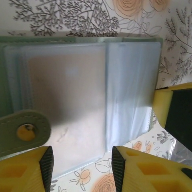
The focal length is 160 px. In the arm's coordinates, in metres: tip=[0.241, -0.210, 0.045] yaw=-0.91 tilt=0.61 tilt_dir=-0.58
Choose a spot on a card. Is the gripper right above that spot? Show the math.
Card: pixel (66, 88)
Where the gripper would land: (64, 136)
Error right in the picture ≈ 0.003 m
Error up in the picture ≈ 0.035 m
Picture right, in the arm's axes = (cos(yaw), sin(yaw)) = (cos(-0.91), sin(-0.91)) = (0.614, -0.790)
Picture up, in the arm's axes = (-sin(yaw), cos(yaw)) = (0.790, 0.614)
Move = error right × picture right + error up × picture up = 0.003 × (0.614, -0.790) + 0.035 × (0.790, 0.614) = (0.029, 0.019) m
Goal = tip + move = (0.241, -0.210) + (0.029, 0.019) = (0.270, -0.191) m
Distance to move = √(0.029² + 0.019²) = 0.035 m
Lined up (within 0.02 m)? 0.035 ≥ 0.02, so no
